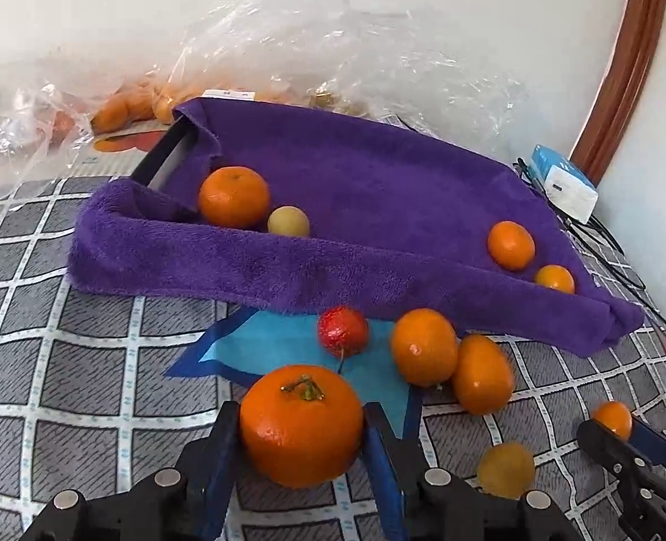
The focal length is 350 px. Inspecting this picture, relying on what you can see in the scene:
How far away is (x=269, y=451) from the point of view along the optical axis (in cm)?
8.9

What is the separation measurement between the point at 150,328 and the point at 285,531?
104 millimetres

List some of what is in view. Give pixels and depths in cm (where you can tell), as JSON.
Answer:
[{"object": "small pale yellow fruit", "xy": [287, 222], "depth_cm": 18.4}, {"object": "green stem", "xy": [311, 392], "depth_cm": 9.8}, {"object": "thin stalk", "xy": [341, 364]}, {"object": "round orange", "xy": [234, 197], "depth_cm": 18.1}]

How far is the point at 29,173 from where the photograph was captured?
186 millimetres

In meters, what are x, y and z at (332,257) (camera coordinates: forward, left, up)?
(0.155, 0.000, 0.006)

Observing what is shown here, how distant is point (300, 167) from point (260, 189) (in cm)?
9.3

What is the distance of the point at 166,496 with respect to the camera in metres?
0.06

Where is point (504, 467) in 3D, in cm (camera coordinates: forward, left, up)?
(11.4, -7.3, -7.7)

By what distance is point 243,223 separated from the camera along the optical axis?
186 millimetres

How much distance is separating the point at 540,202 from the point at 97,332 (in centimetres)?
35.5

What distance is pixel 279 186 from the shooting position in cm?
24.3

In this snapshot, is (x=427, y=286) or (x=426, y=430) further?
(x=427, y=286)

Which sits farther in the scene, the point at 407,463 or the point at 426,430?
the point at 426,430

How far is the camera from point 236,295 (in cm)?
15.8

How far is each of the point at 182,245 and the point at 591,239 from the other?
501 mm

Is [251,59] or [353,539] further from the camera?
[251,59]

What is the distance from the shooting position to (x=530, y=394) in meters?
0.17

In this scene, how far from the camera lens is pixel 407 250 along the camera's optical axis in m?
0.22
